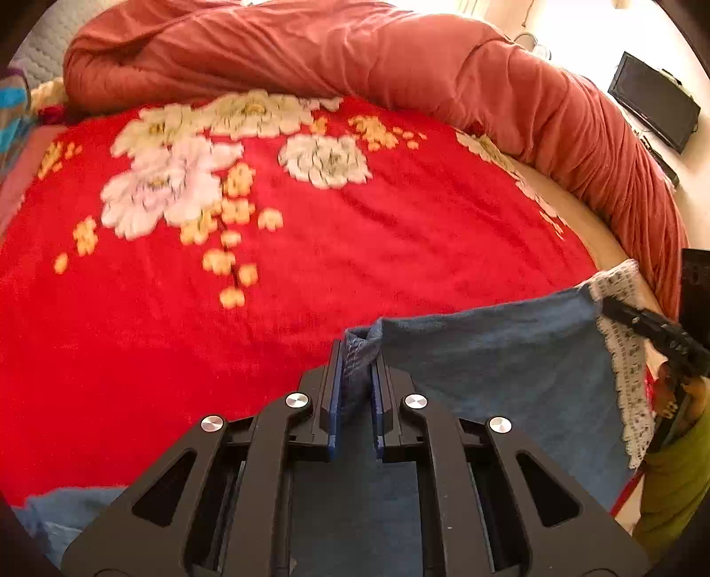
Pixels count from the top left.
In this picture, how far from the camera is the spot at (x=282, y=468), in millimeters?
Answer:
51 millimeters
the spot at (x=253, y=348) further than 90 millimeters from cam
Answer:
yes
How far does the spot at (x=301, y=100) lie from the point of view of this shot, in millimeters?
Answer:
367 millimeters
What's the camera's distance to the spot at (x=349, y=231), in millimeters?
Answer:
226 millimeters
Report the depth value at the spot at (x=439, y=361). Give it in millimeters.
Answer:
156 millimeters
